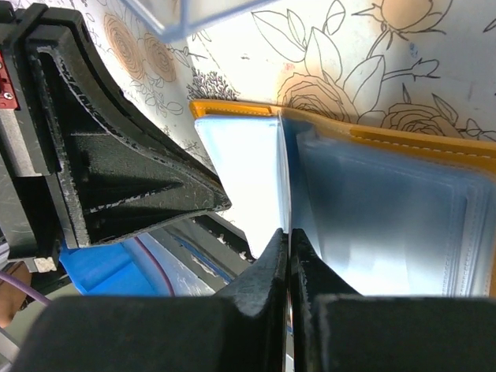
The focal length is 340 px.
As the wrist camera sees it, which direction, right or left, takes the gripper away from contact with the wallet?
left
With pixel x increasing to the right, is the image centre's x minus the wallet's x-coordinate negative or positive?
negative
